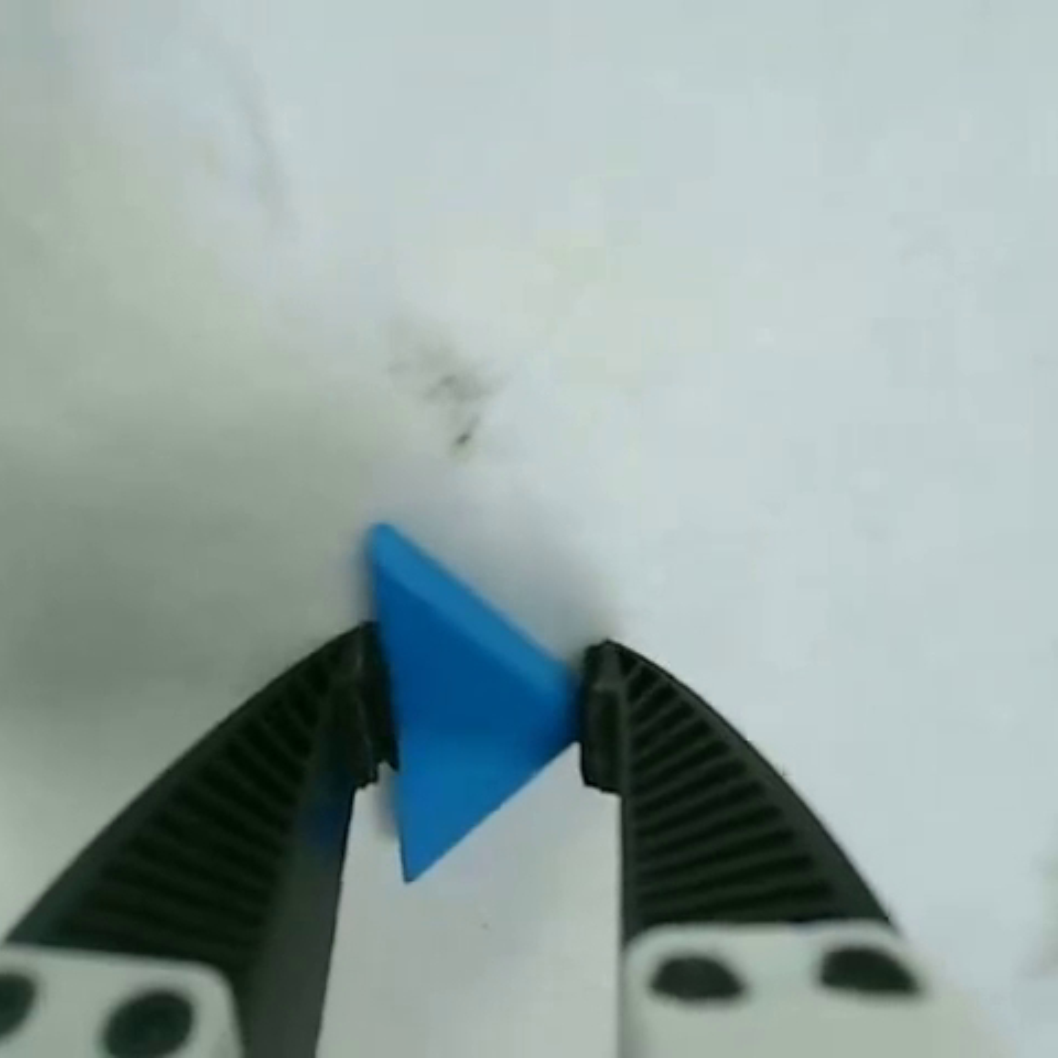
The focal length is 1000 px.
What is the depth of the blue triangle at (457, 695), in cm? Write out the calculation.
Actual span ≈ 2.4 cm
Edges: (393, 703), (573, 683)
Span in the image = √((573 - 393)² + (703 - 683)²) = 181 px
Depth = focal length · actual span / span in the image = 1000 · 2.4 / 181 = 13.3 cm
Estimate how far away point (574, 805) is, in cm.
15.9
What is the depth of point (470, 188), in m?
0.117
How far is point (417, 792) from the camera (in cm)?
13.8
